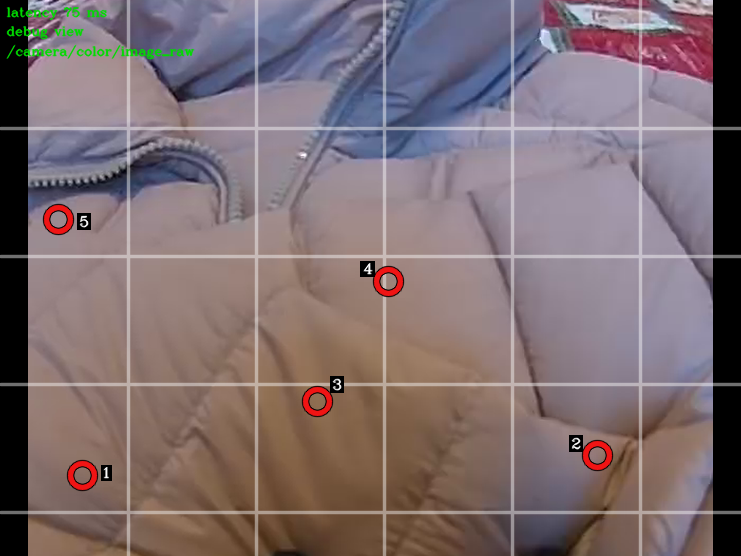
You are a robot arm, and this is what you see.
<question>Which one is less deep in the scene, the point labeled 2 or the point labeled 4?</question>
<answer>The point labeled 2.</answer>
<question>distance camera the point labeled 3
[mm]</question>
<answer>Approx. 117 mm.</answer>
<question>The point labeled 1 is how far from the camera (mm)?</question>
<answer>Approx. 113 mm.</answer>
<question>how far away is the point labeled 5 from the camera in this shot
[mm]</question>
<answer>Approx. 211 mm.</answer>
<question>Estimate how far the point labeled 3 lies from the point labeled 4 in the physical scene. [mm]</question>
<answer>Approx. 35 mm.</answer>
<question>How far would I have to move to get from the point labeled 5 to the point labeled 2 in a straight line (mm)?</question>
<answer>Approx. 191 mm.</answer>
